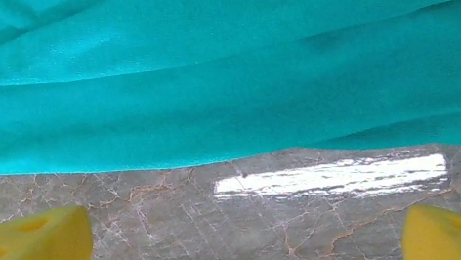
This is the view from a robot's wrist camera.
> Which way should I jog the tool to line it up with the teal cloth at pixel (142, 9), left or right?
left
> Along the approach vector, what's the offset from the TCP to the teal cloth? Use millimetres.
81
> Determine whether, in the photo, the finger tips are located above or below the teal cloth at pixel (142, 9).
below
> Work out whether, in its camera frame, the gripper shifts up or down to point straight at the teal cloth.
up
